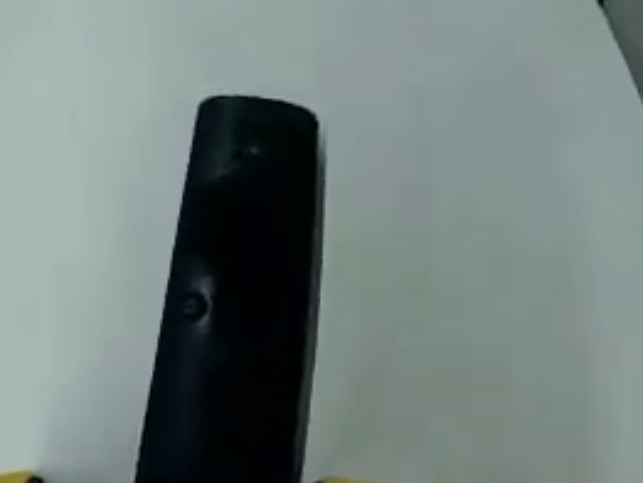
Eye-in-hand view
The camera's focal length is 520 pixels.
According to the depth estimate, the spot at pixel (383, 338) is 152 mm from the camera.
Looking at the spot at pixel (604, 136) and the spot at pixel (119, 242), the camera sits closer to the spot at pixel (119, 242).
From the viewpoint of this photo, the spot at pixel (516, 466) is 148 mm away.
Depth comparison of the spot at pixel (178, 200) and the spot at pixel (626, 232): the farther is the spot at pixel (626, 232).
